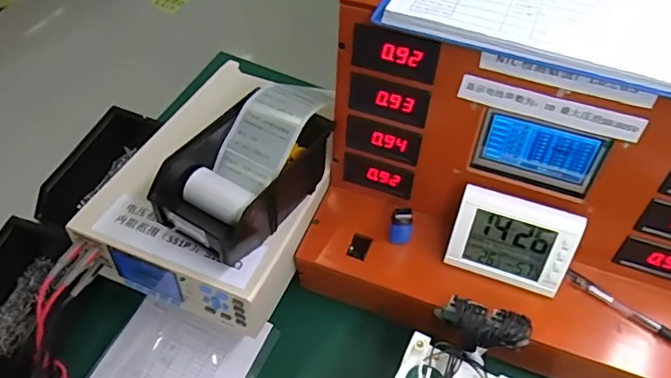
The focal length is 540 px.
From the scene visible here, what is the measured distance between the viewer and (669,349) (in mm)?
507

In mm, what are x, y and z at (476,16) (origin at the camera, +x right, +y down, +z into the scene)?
(114, -139, 431)

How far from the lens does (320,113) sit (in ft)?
1.846

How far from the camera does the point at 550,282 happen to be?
0.517 m

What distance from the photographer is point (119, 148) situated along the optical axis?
0.724 meters

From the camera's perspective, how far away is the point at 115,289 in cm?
64.8

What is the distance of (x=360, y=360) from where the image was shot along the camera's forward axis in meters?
0.586

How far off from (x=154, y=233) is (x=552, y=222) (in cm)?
39.0

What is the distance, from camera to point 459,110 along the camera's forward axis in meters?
0.495

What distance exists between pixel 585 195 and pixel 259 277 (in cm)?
31.9

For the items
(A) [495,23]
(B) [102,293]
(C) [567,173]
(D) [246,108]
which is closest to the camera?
(A) [495,23]

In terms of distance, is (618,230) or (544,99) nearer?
(544,99)

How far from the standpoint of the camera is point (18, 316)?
626 mm

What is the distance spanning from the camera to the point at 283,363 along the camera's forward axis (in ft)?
1.939

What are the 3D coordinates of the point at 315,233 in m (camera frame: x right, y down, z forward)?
(-0.022, 0.050, 0.596)

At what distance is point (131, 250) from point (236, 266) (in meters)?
0.111

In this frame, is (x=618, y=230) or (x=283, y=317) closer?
(x=618, y=230)

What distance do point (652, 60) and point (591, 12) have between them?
62 mm

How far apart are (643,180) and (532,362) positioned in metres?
0.215

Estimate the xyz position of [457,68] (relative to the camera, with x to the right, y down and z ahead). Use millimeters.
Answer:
(107, -105, 468)

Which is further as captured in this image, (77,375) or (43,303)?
(77,375)

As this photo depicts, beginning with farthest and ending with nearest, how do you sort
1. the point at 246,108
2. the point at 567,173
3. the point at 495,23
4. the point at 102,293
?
1. the point at 102,293
2. the point at 246,108
3. the point at 567,173
4. the point at 495,23

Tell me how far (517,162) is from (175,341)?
41.8cm
